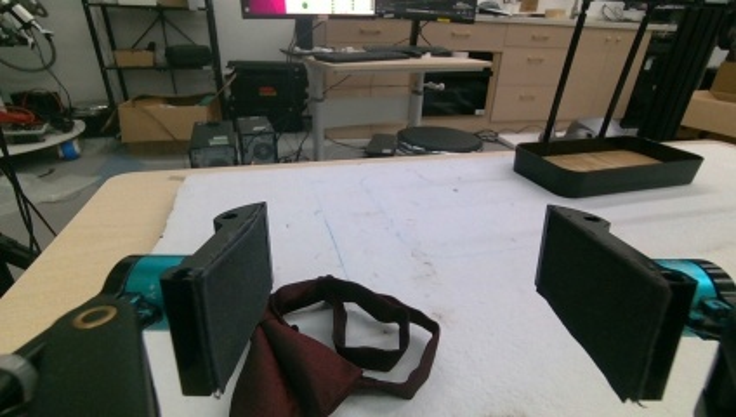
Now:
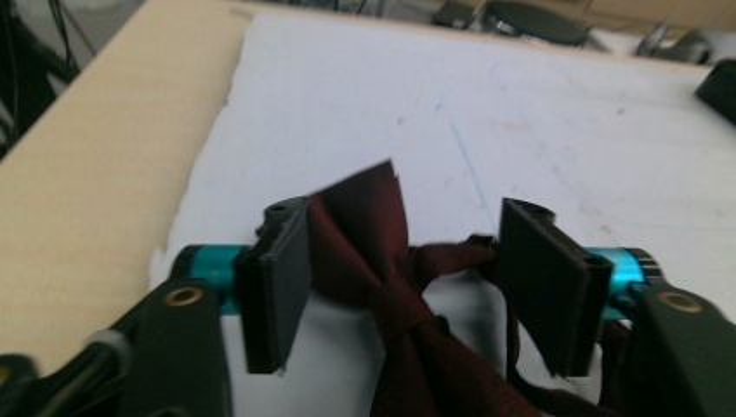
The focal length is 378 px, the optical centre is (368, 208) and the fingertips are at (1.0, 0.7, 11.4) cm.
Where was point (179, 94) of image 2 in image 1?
[128, 239]
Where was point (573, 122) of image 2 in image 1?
[418, 203]
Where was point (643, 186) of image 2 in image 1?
[461, 233]
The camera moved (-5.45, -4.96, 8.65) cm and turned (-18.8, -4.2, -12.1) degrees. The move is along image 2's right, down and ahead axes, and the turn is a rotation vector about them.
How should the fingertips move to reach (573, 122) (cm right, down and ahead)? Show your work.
In image 1: (418, 203)
Lens distortion: small
Without the rotation = (418, 203) rotated by (18.8, 4.2, 12.1) degrees = (464, 89)
Shift in x = 464 - 573 = -109 px
Pixels from centre = 464 - 368 = 96 px
Depth = (focal length * move right - pixels from centre * move ahead) / shift = (378 * (-5.45) - 96 * 8.65) / (-109) = (-2060.1 - 830.4) / (-109) = -2890.5 / (-109) = 26.5 cm
Right of the camera = (x - centre x) * depth / focal length = (573 - 368) * 26.5 / 378 = 14.4 cm
Down from the camera = (y - centre y) * depth / focal length = (122 - 208) * 26.5 / 378 = -6.0 cm
From the fingertips = (right, down, depth) - fingertips = (14.4, -6.0, 26.5) - (1.0, 0.7, 11.4) = (13.4, -6.7, 15.1) cm
Between the fingers? no
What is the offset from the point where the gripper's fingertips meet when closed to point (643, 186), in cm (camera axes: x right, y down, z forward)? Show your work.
In image 1: (461, 233)
Lens distortion: small
Without the rotation = (461, 233) rotated by (18.8, 4.2, 12.1) degrees = (499, 130)
Shift in x = 499 - 643 = -144 px
Pixels from centre = 499 - 368 = 131 px
Depth = (focal length * move right - pixels from centre * move ahead) / shift = (378 * (-5.45) - 131 * 8.65) / (-144) = (-2060.1 - 1133.15) / (-144) = -3193.25 / (-144) = 22.2 cm
Right of the camera = (x - centre x) * depth / focal length = (643 - 368) * 22.2 / 378 = 16.2 cm
Down from the camera = (y - centre y) * depth / focal length = (186 - 208) * 22.2 / 378 = -1.3 cm
From the fingertips = (right, down, depth) - fingertips = (16.2, -1.3, 22.2) - (1.0, 0.7, 11.4) = (15.2, -2.0, 10.8) cm
Between the fingers? no
